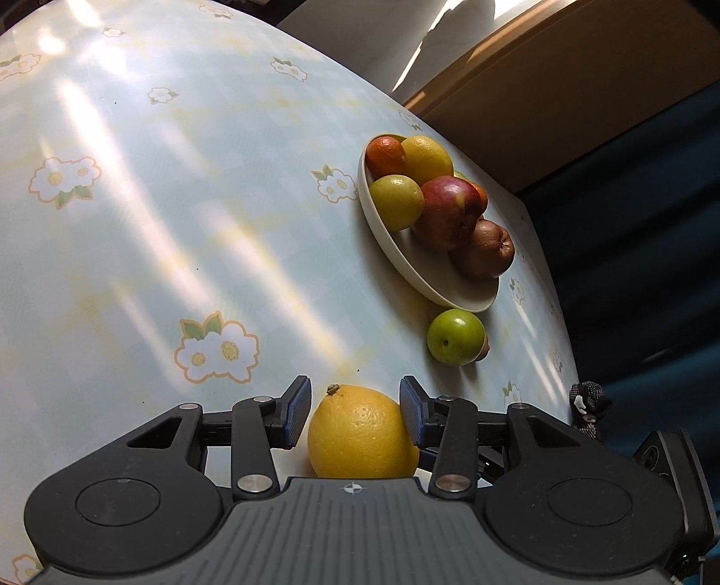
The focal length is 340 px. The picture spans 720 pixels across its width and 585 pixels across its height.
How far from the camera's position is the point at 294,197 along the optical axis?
232 mm

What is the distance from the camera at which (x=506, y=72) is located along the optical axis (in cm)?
39.9

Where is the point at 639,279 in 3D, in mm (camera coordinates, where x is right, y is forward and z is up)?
(575, 499, 50)

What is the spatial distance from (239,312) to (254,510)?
136mm

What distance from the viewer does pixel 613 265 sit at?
21.52 inches

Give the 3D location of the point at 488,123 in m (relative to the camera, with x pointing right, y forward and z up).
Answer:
(0.234, 0.499, 0.319)

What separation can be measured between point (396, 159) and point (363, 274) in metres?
0.100

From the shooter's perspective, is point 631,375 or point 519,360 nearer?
point 519,360

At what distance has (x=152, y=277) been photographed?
0.150m

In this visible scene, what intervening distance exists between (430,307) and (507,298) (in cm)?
17.8

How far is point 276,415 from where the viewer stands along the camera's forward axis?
0.106 meters

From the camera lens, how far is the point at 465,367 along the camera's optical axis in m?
0.293

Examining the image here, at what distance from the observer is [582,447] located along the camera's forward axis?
6.5 cm

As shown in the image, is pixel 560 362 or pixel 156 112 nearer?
pixel 156 112

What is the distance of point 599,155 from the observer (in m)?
0.521

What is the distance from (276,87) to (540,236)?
655 mm

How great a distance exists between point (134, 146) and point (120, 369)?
137mm

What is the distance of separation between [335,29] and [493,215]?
0.814 metres

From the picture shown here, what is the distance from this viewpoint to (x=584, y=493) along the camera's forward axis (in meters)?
0.049

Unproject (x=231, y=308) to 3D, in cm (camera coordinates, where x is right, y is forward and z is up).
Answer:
(-6.7, 17.4, -0.3)

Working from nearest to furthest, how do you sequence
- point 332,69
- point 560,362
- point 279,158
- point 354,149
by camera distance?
point 279,158
point 354,149
point 332,69
point 560,362

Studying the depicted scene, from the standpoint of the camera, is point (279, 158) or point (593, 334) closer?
point (279, 158)

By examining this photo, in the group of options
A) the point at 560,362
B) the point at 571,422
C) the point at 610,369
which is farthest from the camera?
the point at 610,369
